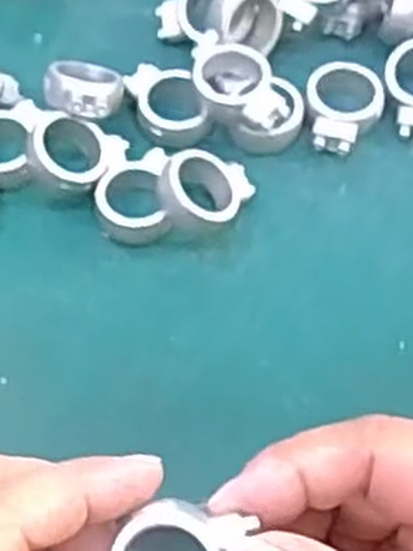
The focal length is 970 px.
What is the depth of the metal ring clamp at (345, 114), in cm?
32.3
